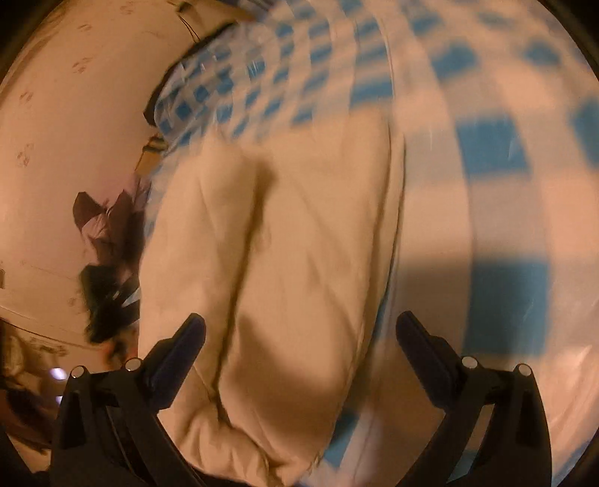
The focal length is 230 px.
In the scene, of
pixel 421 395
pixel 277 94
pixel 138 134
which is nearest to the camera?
pixel 421 395

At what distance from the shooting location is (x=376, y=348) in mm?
155

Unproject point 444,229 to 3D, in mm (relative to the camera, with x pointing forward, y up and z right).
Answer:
(149, 16, 110)

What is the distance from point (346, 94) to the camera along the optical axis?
0.268 m

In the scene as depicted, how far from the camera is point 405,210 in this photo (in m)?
0.175

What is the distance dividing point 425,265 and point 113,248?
0.719 meters

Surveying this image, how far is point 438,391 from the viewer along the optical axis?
0.063m

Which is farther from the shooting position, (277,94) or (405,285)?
(277,94)

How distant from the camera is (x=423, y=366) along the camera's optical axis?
7.8 centimetres

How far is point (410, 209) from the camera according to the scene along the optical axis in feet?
0.564

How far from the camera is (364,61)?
262 mm

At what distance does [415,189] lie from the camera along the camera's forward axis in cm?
17.4

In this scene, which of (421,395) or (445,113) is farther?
(445,113)

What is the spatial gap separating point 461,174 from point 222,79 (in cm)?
67.1

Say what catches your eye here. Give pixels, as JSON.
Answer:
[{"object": "table cover", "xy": [486, 150]}]

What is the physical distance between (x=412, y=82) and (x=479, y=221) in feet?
0.609

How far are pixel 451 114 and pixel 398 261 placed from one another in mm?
153

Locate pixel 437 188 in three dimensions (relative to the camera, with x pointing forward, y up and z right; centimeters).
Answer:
(16.0, 5.0, 11.3)
